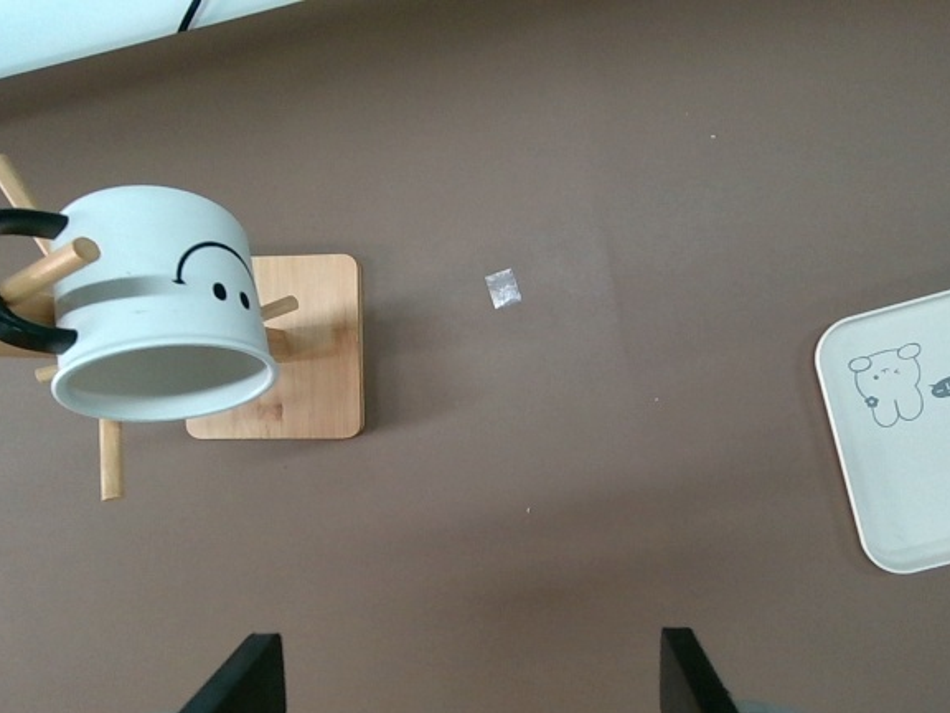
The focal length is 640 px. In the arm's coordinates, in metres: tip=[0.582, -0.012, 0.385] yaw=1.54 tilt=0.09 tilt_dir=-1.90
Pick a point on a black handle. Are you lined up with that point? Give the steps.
Black handle: at (10, 329)
Spot straight below the gripper: (545, 447)
Offset right in the image ≈ -0.194 m
Offset up in the image ≈ 0.089 m
Image right, in the arm's axes = (cos(yaw), sin(yaw)) = (cos(1.54), sin(1.54)) = (0.031, 1.000)
Image up, in the arm's axes = (-sin(yaw), cos(yaw)) = (-1.000, 0.031)
Move = offset right * image right + offset up * image up = -0.194 * (0.031, 1.000) + 0.089 * (-1.000, 0.031) = (-0.095, -0.191) m
Target = tip + move = (0.582, -0.012) + (-0.095, -0.191) = (0.487, -0.203) m
Length of the move = sqrt((-0.095)^2 + (-0.191)^2) = 0.213 m
Lined up (within 0.02 m)? 0.213 >= 0.02, so no
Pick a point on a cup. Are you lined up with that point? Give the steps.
Cup: at (157, 339)
Spot straight below the gripper: (545, 447)
Offset right in the image ≈ -0.149 m
Offset up in the image ≈ 0.085 m
Image right, in the arm's axes = (cos(yaw), sin(yaw)) = (cos(1.54), sin(1.54)) = (0.031, 1.000)
Image up, in the arm's axes = (-sin(yaw), cos(yaw)) = (-1.000, 0.031)
Move = offset right * image right + offset up * image up = -0.149 * (0.031, 1.000) + 0.085 * (-1.000, 0.031) = (-0.090, -0.146) m
Target = tip + move = (0.582, -0.012) + (-0.090, -0.146) = (0.492, -0.158) m
Length of the move = sqrt((-0.090)^2 + (-0.146)^2) = 0.172 m
Lined up (within 0.02 m)? 0.172 >= 0.02, so no
